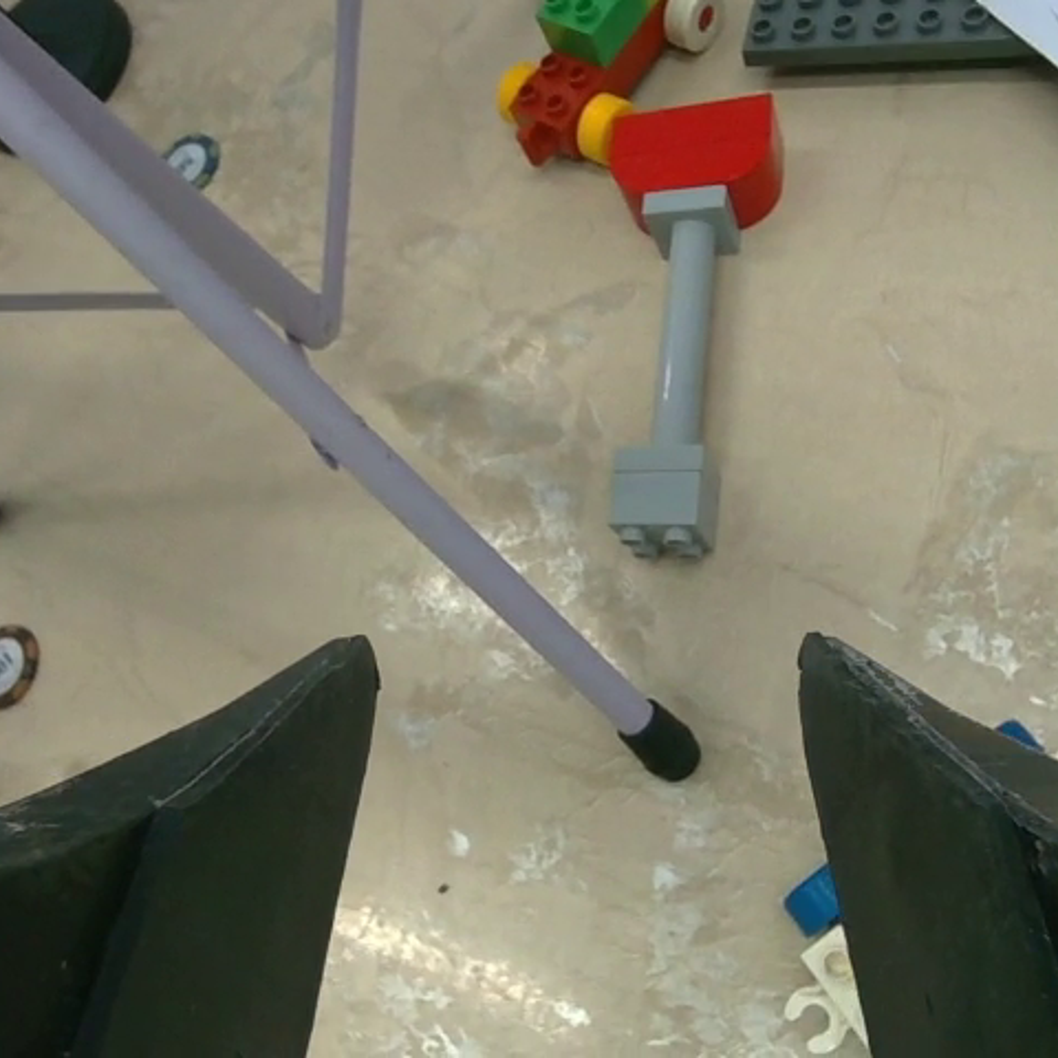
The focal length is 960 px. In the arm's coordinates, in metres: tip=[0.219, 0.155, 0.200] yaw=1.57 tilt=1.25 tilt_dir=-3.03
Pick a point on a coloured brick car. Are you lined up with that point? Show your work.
Coloured brick car: pixel (567, 89)
Going straight down, the gripper lands at: (774, 842)
Gap right in the image ≈ -0.052 m
Gap up in the image ≈ 0.298 m
Image right, in the arm's axes = (cos(yaw), sin(yaw)) = (cos(1.57), sin(1.57)) = (0.001, 1.000)
Image up, in the arm's axes = (-sin(yaw), cos(yaw)) = (-1.000, 0.001)
Move = gap right × image right + gap up × image up = -0.052 × (0.001, 1.000) + 0.298 × (-1.000, 0.001) = (-0.298, -0.052) m
Goal = tip + move = (0.219, 0.155) + (-0.298, -0.052) = (-0.079, 0.103) m
Distance to move = √((-0.298)² + (-0.052)²) = 0.303 m
Lined up (within 0.02 m)? 0.303 ≥ 0.02, so no
